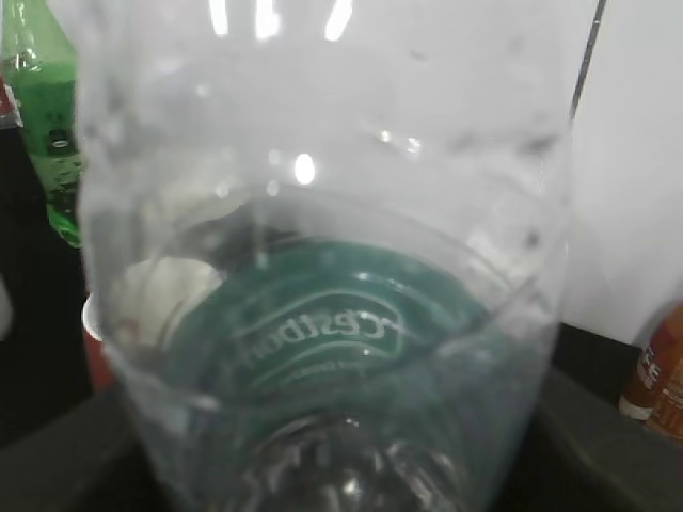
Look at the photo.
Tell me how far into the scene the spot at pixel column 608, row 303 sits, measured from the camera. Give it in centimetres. 39.7 centimetres
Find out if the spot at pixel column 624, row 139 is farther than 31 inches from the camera No
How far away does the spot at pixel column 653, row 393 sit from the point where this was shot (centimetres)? 30.1 centimetres
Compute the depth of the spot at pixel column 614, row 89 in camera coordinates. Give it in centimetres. 34.5 centimetres
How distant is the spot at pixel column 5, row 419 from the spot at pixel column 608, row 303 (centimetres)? 40.7 centimetres
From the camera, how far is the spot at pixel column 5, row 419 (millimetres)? 299 millimetres
